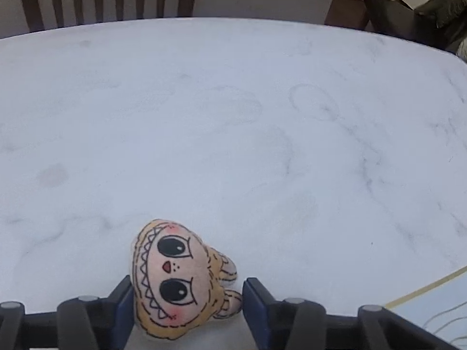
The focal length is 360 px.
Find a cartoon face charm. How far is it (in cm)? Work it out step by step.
Position in the image: (178, 277)
Opposite edges: (177, 223), (191, 329)
Span in pixels = sqrt((191 - 177)^2 + (329 - 223)^2) = 107 px
Physical span ≈ 4.5 cm
Depth = focal length * physical span / span in pixels = 360 * 4.5 / 107 = 15.1 cm
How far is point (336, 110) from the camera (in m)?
0.284
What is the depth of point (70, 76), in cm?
27.1
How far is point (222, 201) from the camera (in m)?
0.226
